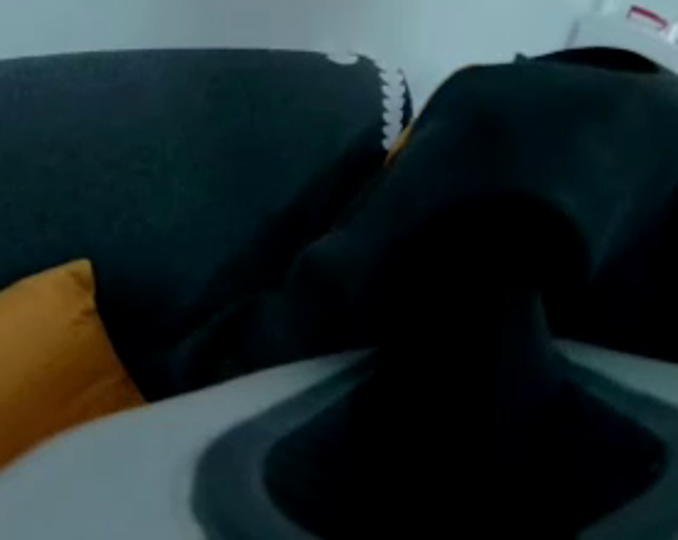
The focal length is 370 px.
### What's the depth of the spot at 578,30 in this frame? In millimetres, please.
about 771 millimetres

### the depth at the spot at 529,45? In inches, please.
about 28.4 inches

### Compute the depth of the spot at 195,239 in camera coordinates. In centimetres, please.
about 39.2 centimetres

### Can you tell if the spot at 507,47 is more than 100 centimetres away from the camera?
no

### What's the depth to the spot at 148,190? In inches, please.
about 14.4 inches

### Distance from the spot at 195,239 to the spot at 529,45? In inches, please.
about 34.2 inches

